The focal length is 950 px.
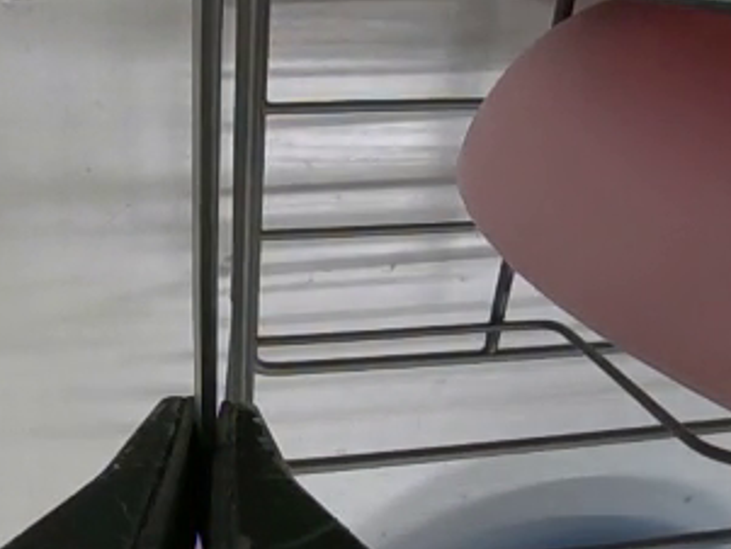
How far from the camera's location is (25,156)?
21.3cm

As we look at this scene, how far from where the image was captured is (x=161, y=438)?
11.9 centimetres

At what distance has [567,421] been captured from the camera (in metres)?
0.312

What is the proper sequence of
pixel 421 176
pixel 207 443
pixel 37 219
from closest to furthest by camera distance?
pixel 207 443 → pixel 37 219 → pixel 421 176

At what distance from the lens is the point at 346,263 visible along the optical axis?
25.4cm

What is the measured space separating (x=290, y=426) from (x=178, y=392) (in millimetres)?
38

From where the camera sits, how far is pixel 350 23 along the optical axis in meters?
0.216

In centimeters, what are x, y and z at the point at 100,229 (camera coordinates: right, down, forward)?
(-6.5, -1.1, 22.9)

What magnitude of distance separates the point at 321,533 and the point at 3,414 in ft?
0.628

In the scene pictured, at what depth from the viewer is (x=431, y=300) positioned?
26.9 centimetres

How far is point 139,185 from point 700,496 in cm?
23.6

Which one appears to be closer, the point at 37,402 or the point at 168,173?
the point at 168,173

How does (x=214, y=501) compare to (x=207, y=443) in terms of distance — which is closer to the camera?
(x=214, y=501)

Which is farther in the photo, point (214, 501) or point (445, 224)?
point (445, 224)

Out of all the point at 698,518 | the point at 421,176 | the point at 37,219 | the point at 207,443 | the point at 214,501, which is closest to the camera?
the point at 214,501

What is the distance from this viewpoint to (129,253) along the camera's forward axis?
0.771ft

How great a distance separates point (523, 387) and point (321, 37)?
13.3 centimetres

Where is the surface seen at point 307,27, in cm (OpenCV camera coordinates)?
(-1.3, -5.5, 21.4)

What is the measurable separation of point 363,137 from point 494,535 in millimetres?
167

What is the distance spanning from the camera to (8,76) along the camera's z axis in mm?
202

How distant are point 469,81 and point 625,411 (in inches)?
5.32

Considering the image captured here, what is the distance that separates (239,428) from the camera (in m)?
0.124

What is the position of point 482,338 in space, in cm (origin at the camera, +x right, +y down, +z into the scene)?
(3.3, 1.9, 28.1)
